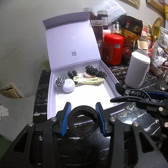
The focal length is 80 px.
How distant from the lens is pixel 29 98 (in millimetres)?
633

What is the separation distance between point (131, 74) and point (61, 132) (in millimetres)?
283

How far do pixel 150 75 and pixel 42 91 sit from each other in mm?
545

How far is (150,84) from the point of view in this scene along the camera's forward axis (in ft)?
0.91

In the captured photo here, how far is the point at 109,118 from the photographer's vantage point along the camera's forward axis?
81mm

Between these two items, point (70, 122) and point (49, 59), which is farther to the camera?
point (49, 59)

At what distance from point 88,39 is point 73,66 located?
0.14m

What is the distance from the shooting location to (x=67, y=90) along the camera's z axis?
0.914 ft

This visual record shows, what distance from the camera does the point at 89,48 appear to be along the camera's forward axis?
0.32 meters

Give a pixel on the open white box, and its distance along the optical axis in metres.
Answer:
(82, 95), 0.279 metres

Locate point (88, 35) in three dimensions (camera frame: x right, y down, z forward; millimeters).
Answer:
(20, -221, 313)

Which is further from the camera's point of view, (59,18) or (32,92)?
(32,92)

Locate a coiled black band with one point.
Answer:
[83, 123]

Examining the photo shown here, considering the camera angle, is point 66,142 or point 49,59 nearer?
point 66,142

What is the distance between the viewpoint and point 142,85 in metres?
0.28

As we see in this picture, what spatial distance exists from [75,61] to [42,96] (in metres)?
0.20

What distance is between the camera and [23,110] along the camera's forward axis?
0.54 metres

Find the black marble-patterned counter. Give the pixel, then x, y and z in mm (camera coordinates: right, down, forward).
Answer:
(131,114), at (154, 97, 211)

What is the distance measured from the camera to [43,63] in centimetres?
52.1

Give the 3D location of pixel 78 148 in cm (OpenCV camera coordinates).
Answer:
(-1.3, 17.4, 16.0)
